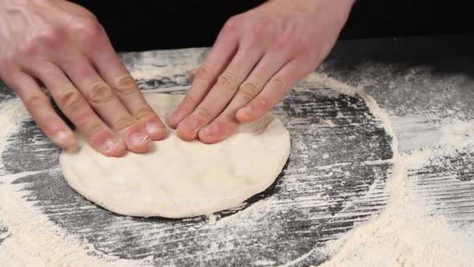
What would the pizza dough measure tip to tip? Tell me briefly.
close to 0.185 m

